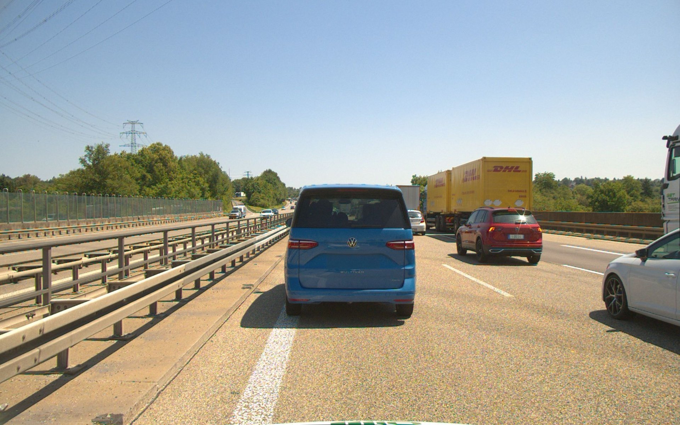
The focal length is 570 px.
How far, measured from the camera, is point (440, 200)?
130ft

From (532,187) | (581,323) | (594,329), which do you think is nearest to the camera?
(594,329)

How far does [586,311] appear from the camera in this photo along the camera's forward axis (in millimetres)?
8972

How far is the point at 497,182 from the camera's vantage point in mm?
28604

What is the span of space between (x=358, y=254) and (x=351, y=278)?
1.05ft

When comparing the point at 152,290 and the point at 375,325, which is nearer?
the point at 152,290

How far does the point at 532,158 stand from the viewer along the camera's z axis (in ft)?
93.9

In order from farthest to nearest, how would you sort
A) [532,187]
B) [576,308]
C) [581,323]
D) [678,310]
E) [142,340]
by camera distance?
[532,187] → [576,308] → [581,323] → [678,310] → [142,340]

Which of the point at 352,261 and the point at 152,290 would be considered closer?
the point at 152,290

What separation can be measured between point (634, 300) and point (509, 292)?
316 centimetres

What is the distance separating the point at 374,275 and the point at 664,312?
3728mm

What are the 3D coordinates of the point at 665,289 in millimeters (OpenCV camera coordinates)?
(4062, 973, 7260)

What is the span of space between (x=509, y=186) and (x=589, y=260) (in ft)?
36.9

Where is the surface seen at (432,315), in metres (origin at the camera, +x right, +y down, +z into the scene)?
(1.31, 1.51, 8.55)

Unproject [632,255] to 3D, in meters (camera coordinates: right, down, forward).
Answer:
(4.14, 0.64, 8.26)

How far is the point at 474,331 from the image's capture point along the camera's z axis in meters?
7.38

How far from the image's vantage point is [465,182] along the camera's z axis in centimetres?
3222

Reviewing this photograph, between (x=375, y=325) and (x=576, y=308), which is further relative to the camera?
(x=576, y=308)

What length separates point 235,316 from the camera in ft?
27.2

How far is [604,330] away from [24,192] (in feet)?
156

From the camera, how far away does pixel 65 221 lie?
5217 cm

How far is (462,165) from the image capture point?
32.9 m

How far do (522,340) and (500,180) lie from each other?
74.4ft
